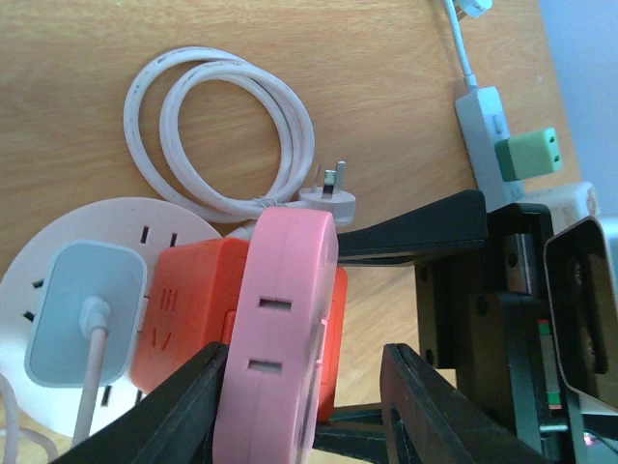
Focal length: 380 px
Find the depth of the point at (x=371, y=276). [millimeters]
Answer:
Roughly 284 mm from the viewpoint.
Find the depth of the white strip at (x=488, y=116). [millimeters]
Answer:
Roughly 363 mm from the viewpoint.
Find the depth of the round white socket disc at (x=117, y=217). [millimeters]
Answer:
Roughly 158 mm from the viewpoint.
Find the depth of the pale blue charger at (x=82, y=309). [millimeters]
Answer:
Roughly 108 mm from the viewpoint.
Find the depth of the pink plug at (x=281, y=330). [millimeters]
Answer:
Roughly 87 mm from the viewpoint.
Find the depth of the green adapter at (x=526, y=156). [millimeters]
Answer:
Roughly 344 mm from the viewpoint.
